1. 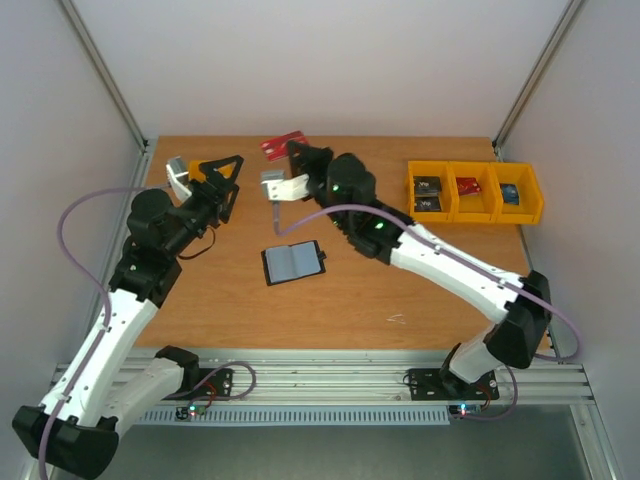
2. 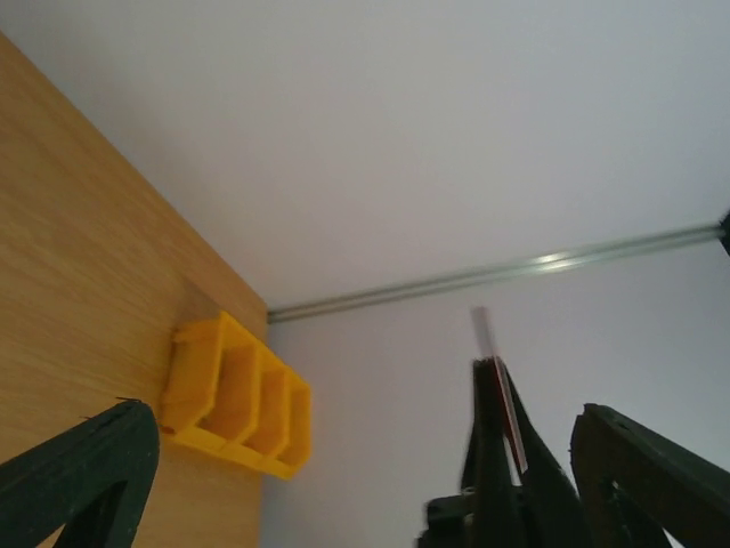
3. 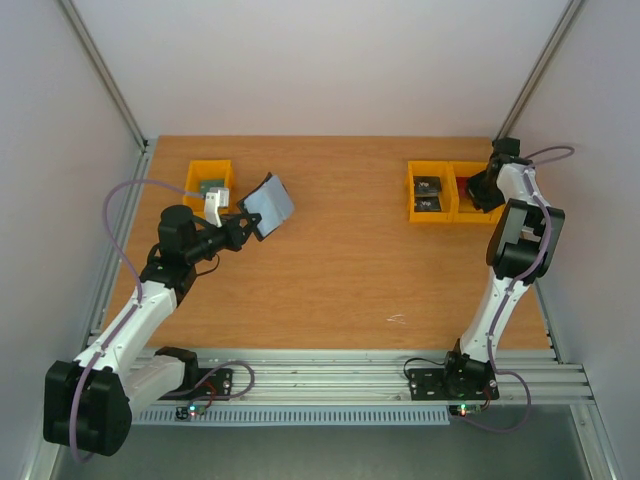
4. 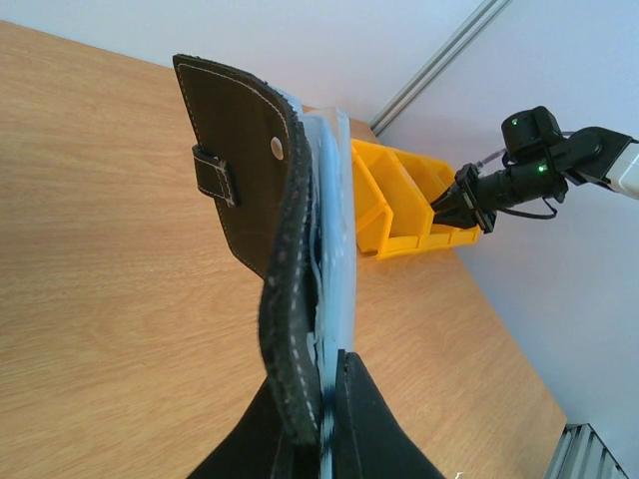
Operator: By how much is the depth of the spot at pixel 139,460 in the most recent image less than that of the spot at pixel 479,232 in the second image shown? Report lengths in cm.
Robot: 57.3 cm.
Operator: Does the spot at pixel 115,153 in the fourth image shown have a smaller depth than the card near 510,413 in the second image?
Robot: No.
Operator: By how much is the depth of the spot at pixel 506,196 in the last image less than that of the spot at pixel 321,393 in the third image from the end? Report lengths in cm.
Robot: 35.8 cm.
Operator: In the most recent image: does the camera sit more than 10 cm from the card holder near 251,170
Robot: Yes.
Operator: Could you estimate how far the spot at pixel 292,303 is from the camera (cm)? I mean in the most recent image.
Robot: 6.1 cm.
